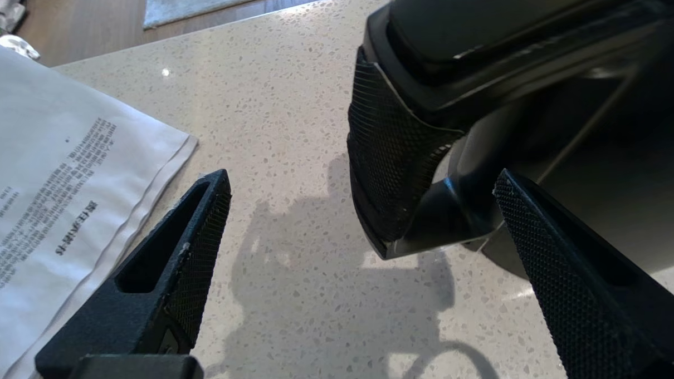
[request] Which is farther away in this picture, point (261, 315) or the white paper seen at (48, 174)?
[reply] The white paper seen at (48, 174).
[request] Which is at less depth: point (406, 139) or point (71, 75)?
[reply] Point (406, 139).
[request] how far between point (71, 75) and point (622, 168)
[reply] 45.2 cm.
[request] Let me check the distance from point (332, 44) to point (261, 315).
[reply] 23.3 cm.
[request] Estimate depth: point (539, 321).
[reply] 21.7 cm.
